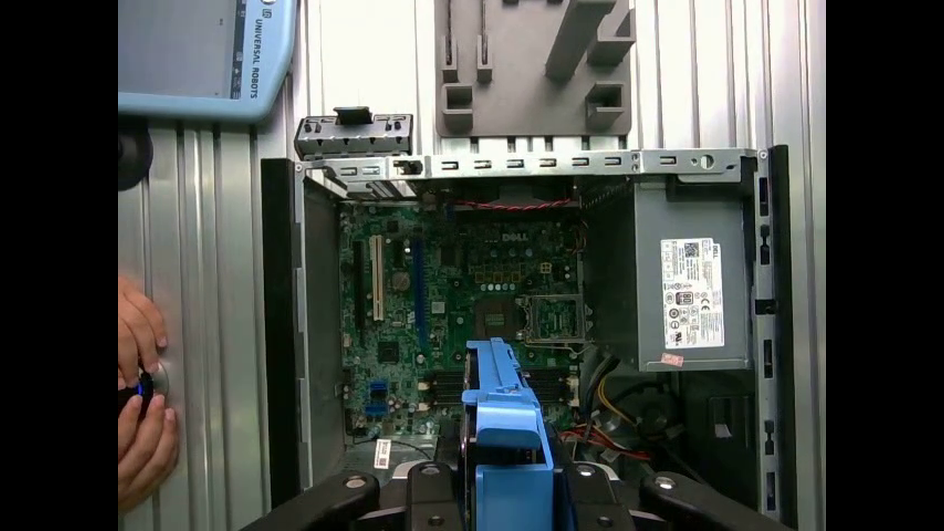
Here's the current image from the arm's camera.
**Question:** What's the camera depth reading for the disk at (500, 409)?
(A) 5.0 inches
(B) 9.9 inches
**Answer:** A

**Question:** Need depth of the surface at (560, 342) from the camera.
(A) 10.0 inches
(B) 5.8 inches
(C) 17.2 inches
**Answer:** C

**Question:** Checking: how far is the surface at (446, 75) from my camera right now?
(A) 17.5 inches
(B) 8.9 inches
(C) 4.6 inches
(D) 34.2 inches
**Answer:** A

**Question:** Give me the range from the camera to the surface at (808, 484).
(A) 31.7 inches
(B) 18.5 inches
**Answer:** B

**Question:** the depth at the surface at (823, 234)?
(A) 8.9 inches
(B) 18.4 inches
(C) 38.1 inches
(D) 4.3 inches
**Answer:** B

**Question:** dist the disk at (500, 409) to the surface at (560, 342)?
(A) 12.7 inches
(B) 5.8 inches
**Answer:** A

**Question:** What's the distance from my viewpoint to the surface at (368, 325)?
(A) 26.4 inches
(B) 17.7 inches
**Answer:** B

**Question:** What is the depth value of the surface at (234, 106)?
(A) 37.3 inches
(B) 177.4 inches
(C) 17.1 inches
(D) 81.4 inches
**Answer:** C

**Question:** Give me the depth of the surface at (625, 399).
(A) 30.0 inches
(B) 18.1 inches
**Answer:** B

